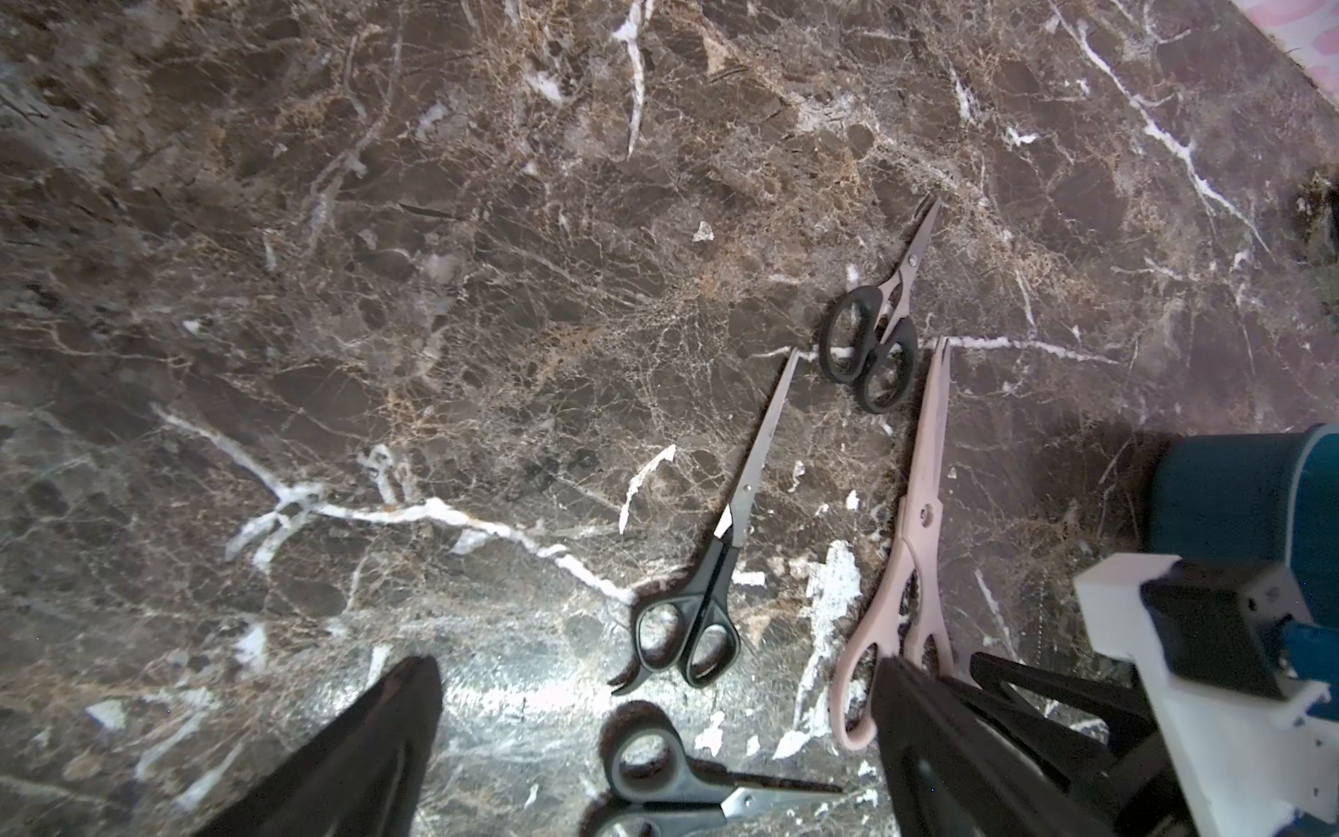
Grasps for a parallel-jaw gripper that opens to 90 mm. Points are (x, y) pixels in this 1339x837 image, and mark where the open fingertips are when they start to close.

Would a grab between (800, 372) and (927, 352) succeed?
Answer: Yes

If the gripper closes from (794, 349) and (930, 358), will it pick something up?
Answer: Yes

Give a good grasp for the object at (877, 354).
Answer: [[799, 327], [927, 335]]

